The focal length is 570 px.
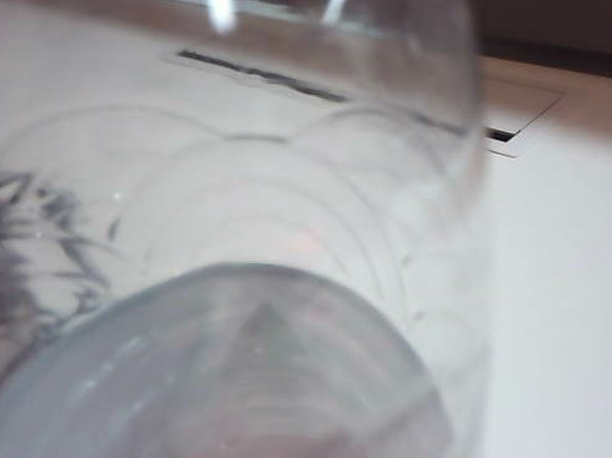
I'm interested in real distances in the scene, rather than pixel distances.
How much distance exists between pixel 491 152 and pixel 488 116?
0.05m

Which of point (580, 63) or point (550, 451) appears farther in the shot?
point (580, 63)

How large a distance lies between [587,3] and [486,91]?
0.09m

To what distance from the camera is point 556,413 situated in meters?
0.21

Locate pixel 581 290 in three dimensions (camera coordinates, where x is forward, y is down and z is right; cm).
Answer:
(25.9, 2.8, 12.6)

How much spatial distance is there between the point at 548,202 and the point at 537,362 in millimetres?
121

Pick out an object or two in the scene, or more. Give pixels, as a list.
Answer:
- bottle (222, 323)

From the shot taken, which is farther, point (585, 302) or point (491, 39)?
point (491, 39)

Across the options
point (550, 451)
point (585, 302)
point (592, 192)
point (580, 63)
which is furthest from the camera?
point (580, 63)

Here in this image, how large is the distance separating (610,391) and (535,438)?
0.04 metres

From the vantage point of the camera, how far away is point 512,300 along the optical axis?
0.850ft

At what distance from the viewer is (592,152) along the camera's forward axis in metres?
0.36

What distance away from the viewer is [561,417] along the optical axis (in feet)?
0.68

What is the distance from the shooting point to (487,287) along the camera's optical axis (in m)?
0.27

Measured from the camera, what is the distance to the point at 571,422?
204 mm

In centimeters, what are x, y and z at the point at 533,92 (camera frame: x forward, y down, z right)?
(43.7, -10.4, 17.4)

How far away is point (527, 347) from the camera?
23.5cm

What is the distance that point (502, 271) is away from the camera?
0.28 meters
